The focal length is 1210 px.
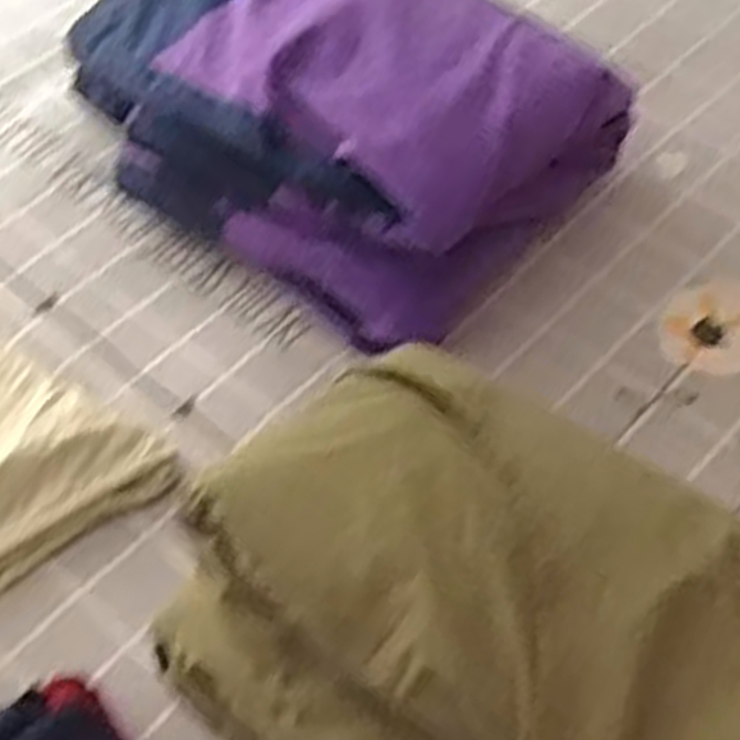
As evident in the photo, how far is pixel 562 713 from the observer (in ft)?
1.814

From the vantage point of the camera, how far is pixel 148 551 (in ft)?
2.457

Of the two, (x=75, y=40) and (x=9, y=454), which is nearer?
(x=9, y=454)

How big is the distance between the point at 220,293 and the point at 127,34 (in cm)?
21.4

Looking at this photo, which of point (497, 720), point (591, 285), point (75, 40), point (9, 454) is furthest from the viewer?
point (75, 40)

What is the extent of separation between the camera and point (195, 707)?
680 mm

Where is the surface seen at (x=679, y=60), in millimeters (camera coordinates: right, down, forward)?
(255, -256, 993)

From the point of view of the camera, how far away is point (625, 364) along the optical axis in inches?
32.50

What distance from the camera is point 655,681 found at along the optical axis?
1.872 feet

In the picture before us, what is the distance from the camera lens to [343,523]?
1.901 feet

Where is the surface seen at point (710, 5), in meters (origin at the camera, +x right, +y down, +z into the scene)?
(0.286, -0.307, 1.011)

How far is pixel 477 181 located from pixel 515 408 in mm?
194

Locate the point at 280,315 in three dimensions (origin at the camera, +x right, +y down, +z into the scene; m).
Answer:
(-0.064, -0.039, 0.857)

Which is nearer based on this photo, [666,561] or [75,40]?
[666,561]

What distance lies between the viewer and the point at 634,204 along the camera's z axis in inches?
35.69

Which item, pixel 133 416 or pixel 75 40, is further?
pixel 75 40

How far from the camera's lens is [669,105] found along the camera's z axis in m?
0.974

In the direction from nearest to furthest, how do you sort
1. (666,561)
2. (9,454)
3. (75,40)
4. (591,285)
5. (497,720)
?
(497,720), (666,561), (9,454), (591,285), (75,40)

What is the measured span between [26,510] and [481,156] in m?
0.370

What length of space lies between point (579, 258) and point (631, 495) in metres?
0.284

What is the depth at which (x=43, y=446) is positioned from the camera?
2.507 ft

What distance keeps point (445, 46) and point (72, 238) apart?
0.320 metres

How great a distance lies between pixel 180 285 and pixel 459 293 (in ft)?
0.675
